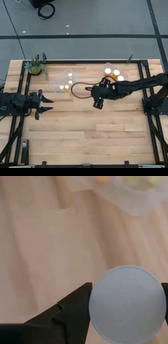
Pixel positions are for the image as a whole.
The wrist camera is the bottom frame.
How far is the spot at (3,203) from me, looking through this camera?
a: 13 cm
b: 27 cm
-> b
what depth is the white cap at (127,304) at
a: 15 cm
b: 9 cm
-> b
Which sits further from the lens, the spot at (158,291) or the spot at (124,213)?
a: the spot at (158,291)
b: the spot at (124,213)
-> b
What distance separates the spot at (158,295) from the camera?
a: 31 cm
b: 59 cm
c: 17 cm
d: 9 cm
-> d
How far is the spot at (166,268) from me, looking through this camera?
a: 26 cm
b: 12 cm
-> a
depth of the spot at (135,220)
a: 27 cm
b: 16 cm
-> a
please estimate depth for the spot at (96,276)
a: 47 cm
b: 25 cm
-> b
